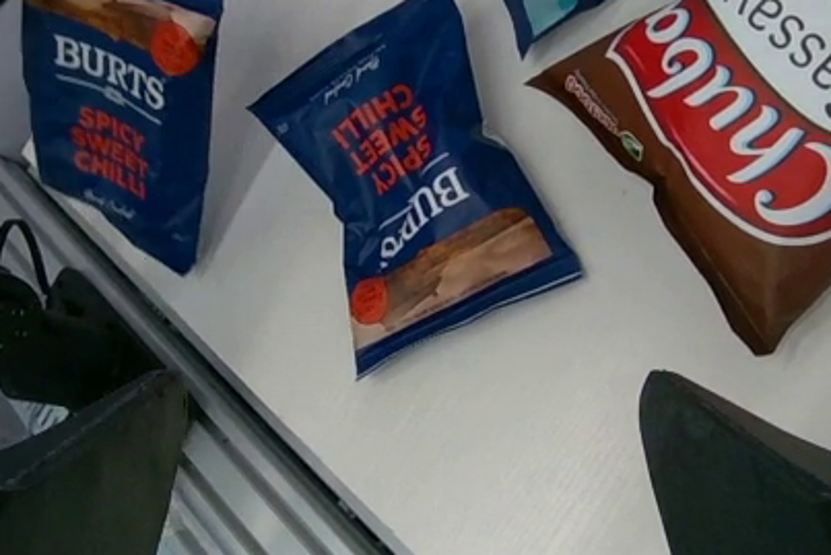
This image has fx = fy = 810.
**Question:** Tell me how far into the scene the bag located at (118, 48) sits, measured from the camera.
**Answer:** 46.1 cm

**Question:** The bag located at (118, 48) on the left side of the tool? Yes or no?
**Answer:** yes

